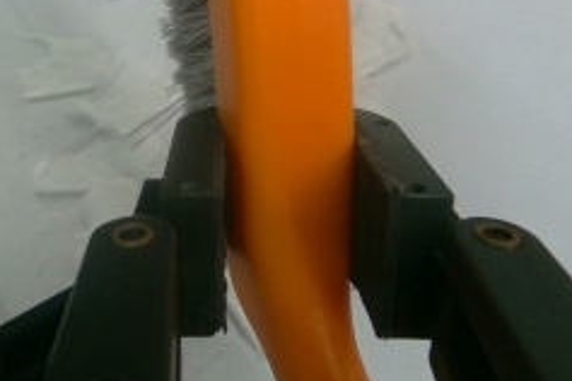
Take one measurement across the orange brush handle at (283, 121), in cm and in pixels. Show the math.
Physical size: about 2.2 cm
Edges: (223, 127), (351, 116)
Apparent size = sqrt((351 - 223)^2 + (127 - 116)^2) = 128 px
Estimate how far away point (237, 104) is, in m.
0.088
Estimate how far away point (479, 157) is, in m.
0.249
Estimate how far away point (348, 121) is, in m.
0.089
